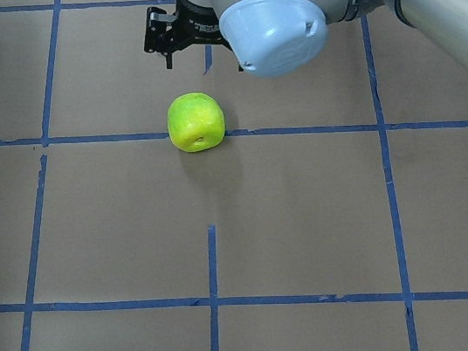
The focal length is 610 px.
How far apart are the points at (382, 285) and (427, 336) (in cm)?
7.8
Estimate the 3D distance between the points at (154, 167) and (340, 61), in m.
0.322
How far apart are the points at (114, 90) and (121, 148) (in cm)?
9.7
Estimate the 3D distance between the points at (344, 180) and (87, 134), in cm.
37.4
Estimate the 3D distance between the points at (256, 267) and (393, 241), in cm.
18.5
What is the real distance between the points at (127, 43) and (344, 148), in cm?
36.8
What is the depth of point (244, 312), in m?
0.778
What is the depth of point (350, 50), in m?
0.931
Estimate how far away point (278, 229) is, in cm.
82.3
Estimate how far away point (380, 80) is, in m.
0.906
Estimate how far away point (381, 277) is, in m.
0.787
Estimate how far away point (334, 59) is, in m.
0.924
